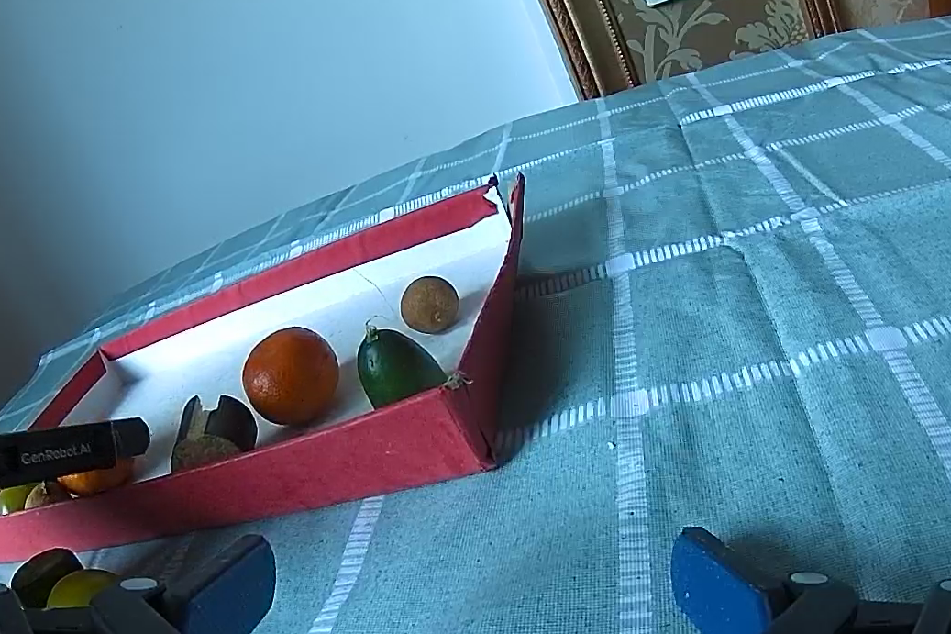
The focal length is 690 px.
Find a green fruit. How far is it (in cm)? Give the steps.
Pixel: (397, 370)
Edges: (358, 373), (424, 349)
Size in pixels = √((424 − 358)² + (373 − 349)²) = 70 px
True size ≈ 2.6 cm
Depth = focal length × true size / size in pixels = 690 × 2.6 / 70 = 25.6 cm
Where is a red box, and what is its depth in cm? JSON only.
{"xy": [433, 436], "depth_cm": 21.5}
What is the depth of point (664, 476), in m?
0.187
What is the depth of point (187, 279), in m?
0.688
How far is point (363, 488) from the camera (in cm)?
23.3
